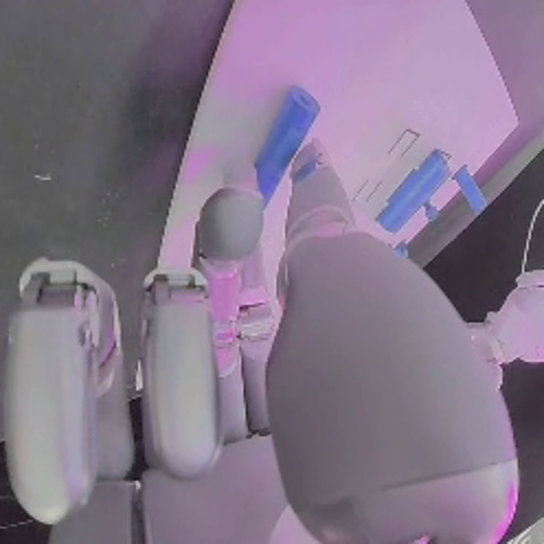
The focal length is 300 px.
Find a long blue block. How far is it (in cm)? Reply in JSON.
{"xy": [415, 187], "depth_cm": 19.8}
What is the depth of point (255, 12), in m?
0.083
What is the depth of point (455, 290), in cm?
75.6
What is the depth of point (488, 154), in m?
0.319
